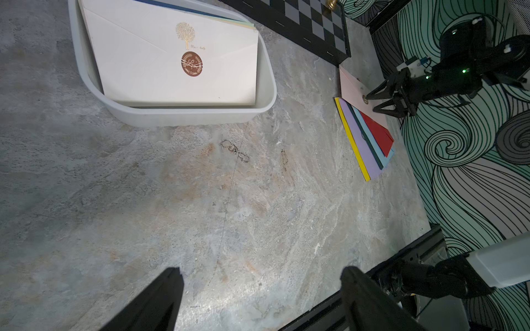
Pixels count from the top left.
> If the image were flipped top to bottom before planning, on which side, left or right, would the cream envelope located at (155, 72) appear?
Left
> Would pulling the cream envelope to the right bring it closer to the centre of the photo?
Yes
